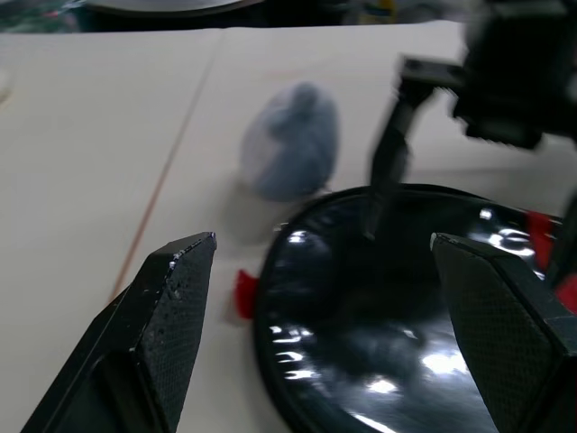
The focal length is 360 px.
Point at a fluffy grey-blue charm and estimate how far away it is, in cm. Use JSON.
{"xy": [289, 151], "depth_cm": 23.2}
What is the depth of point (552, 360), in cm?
5.7
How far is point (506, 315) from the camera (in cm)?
6.8
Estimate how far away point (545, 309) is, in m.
0.062
